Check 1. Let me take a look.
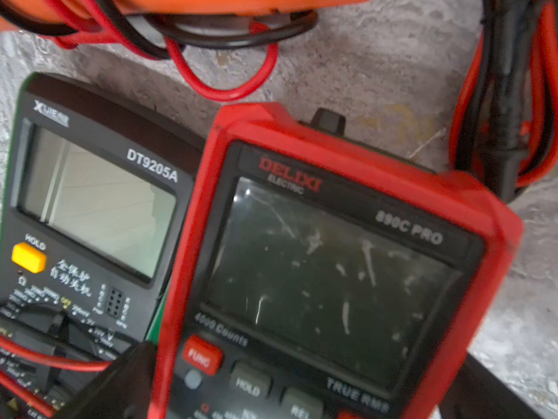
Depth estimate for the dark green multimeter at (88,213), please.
0.118 m.
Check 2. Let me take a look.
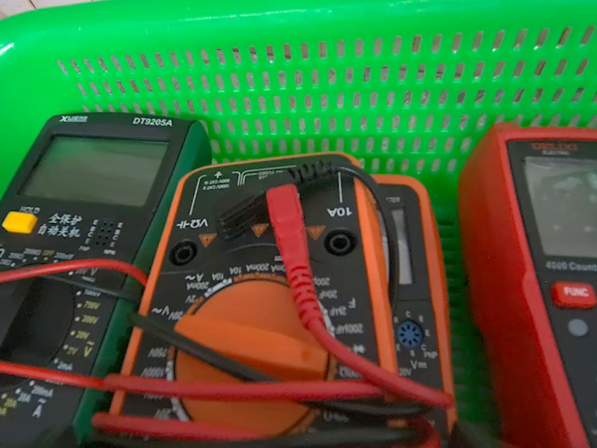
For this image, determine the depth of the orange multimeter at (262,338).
0.104 m.
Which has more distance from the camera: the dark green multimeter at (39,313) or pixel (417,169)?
Pixel (417,169).
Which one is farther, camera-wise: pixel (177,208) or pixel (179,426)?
Pixel (177,208).
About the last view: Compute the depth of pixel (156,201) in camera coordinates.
0.154 m.
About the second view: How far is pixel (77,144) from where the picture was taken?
0.177 m.
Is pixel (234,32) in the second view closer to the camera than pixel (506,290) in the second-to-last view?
No.
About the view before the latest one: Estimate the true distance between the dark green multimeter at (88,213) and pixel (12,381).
0.088 m.
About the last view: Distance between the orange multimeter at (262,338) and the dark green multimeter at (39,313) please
0.087 m.
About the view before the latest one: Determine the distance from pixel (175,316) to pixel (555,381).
0.145 m.
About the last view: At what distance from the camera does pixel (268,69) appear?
0.172 m.
